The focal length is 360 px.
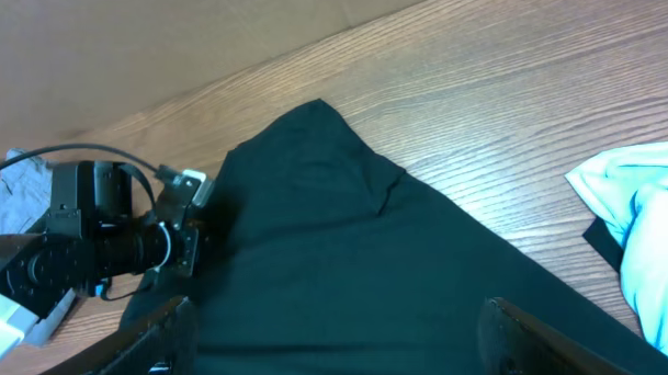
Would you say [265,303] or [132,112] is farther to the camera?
[132,112]

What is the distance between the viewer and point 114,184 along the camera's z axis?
37.5 centimetres

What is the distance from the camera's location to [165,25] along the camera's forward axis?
515mm

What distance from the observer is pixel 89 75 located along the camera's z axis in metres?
0.584

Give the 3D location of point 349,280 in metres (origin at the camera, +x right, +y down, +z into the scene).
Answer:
(0.021, 0.126, 0.483)

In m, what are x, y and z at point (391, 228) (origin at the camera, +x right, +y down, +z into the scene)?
(0.078, 0.056, 0.481)

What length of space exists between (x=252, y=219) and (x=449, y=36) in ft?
1.332

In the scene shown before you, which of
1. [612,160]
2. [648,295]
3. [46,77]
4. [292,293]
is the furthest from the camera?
[46,77]

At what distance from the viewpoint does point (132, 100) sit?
67.0 cm

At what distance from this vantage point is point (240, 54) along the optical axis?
1.977 ft

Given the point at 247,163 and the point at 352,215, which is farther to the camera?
the point at 247,163

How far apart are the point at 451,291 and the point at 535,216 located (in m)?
0.136

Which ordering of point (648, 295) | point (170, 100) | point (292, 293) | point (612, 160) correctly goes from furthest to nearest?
point (170, 100), point (292, 293), point (612, 160), point (648, 295)

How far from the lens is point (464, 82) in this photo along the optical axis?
49.9 centimetres

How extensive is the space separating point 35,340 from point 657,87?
989mm

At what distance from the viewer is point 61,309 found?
598 millimetres

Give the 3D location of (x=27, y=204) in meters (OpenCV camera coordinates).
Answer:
(-0.515, 0.029, 0.598)

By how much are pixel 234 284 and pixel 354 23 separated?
456mm

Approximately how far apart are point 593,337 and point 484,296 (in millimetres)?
111

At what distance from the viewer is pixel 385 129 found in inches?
20.53

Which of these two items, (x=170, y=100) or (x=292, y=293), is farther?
(x=170, y=100)

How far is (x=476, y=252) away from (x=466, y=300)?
0.196 feet

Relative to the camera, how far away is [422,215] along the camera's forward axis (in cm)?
47.1
